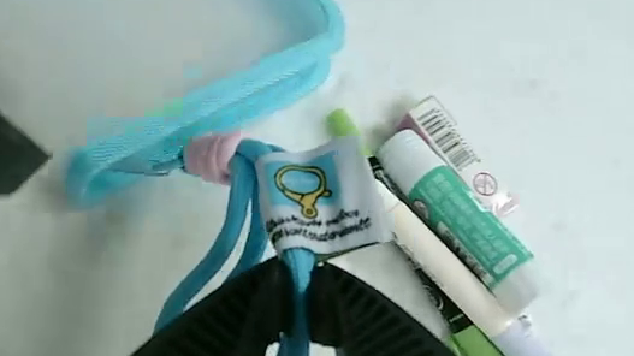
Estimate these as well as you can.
Figure out the length of the glue stick. I need it in centimeters. Answer in JSON.
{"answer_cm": 8.0}
How about the glue stick, does it exceed 4.7 cm across? Answer in JSON.
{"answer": false}
